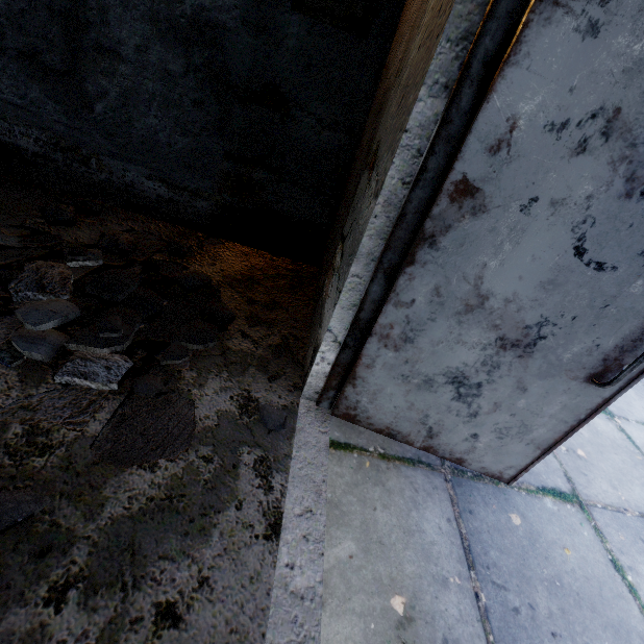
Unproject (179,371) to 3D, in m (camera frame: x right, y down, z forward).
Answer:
(-0.83, 0.29, 1.97)

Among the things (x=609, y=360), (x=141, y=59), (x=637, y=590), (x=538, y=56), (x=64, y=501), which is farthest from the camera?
(x=141, y=59)

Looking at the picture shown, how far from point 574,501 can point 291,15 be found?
389 cm

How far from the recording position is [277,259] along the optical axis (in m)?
3.41

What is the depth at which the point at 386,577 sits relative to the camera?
1.52 m

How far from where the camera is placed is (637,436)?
299 cm

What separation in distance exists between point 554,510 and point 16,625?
8.69ft

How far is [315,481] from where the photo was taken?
1675mm

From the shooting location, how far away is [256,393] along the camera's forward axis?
6.57 feet

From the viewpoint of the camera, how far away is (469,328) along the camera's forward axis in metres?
1.53

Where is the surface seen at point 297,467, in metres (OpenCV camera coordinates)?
(-0.12, 0.75, 1.71)

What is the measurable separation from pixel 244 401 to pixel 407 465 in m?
1.07

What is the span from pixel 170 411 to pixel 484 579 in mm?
1788

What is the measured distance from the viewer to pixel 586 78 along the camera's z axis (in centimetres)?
100

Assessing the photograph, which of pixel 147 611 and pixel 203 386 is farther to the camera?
pixel 203 386

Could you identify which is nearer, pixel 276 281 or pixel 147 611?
pixel 147 611

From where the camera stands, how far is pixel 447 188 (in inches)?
49.0

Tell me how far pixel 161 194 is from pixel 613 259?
134 inches

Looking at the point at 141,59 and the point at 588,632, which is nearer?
the point at 588,632

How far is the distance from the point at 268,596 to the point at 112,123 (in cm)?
354

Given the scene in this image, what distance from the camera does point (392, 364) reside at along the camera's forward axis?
5.68 feet

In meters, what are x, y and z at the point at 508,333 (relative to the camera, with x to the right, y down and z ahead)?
(0.84, 0.06, 1.50)

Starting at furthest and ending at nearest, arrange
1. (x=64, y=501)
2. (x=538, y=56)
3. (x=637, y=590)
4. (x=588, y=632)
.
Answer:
(x=637, y=590) → (x=588, y=632) → (x=64, y=501) → (x=538, y=56)
